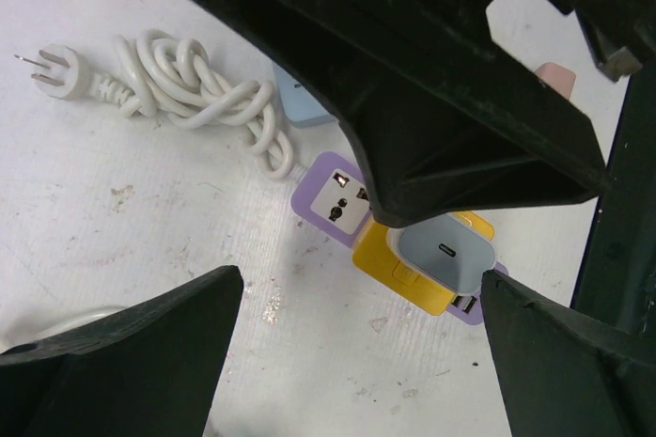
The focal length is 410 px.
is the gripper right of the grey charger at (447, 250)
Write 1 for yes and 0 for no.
0
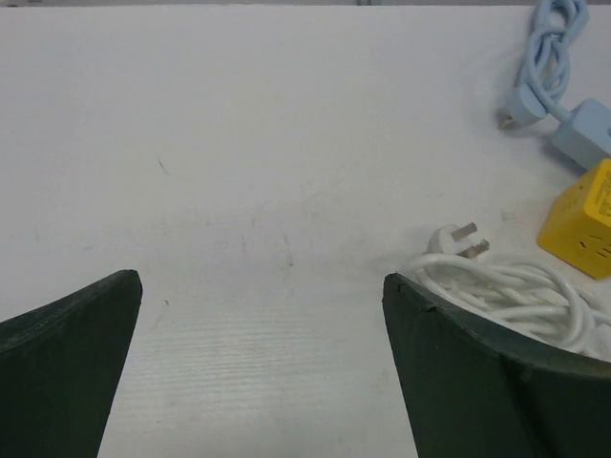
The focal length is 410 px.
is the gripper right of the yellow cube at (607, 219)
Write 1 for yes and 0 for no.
0
